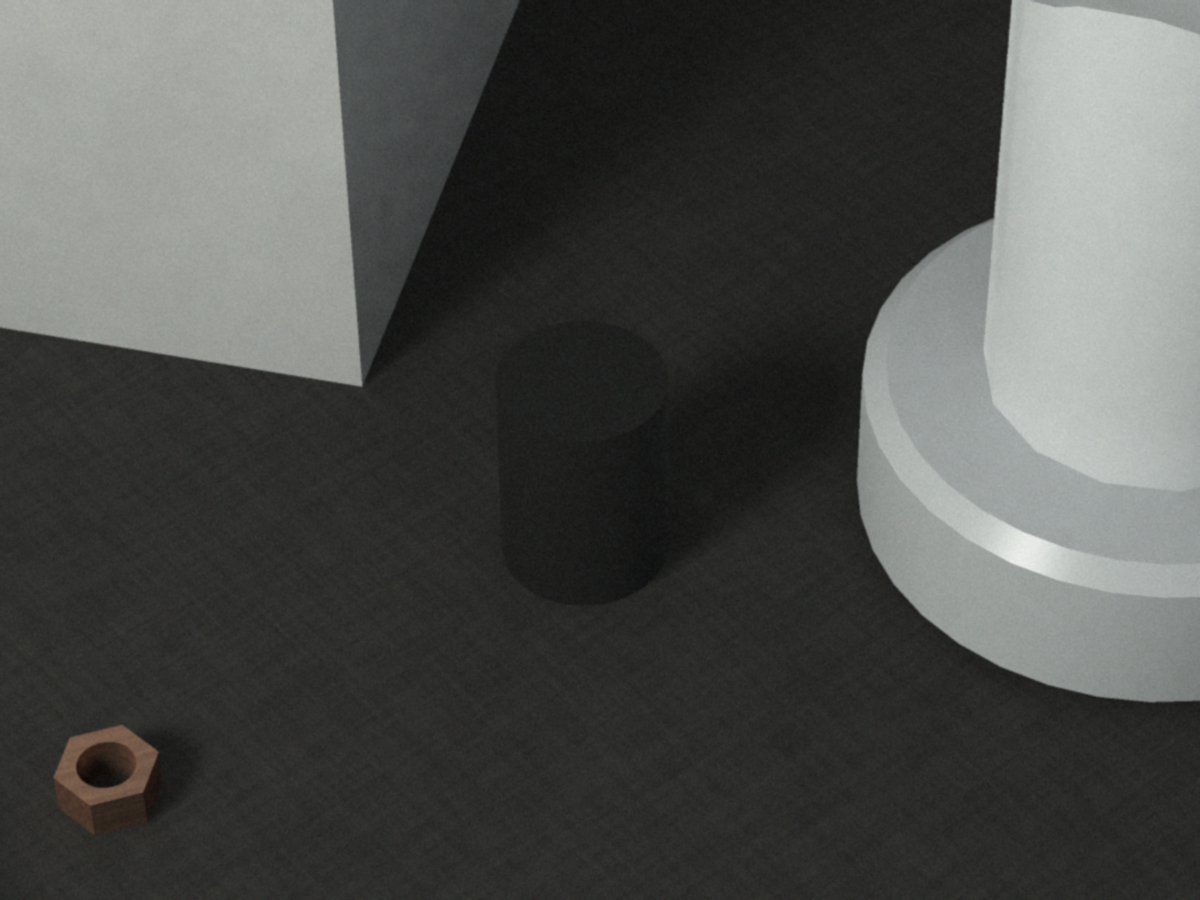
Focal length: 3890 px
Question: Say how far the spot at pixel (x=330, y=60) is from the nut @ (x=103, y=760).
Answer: approx 0.130 m

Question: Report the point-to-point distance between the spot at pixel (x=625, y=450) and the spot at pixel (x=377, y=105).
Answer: Roughly 0.090 m in a straight line.

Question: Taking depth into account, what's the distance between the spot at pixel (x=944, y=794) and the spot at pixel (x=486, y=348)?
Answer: ~0.139 m

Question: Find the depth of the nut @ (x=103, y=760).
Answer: Roughly 0.676 m from the viewpoint.

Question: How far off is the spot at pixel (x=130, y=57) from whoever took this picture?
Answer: Roughly 0.701 m.

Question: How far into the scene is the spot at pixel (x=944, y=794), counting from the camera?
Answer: The spot at pixel (x=944, y=794) sits about 0.674 m away.

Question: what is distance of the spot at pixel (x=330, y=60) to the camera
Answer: 0.690 m from the camera.

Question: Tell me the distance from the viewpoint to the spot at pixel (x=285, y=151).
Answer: The camera is 0.708 m from the spot at pixel (x=285, y=151).

